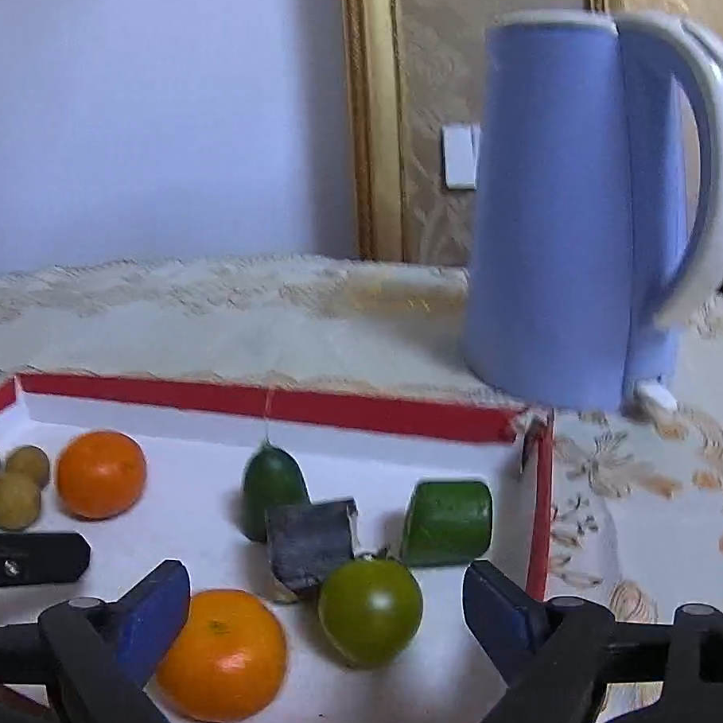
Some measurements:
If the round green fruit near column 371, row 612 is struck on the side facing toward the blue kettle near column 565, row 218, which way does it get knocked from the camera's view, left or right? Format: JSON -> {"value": "left"}
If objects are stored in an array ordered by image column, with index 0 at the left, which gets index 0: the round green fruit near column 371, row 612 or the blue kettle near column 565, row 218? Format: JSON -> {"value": "the round green fruit"}
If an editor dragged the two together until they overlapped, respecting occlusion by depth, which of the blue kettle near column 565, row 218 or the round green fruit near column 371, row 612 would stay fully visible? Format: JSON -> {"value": "the round green fruit"}
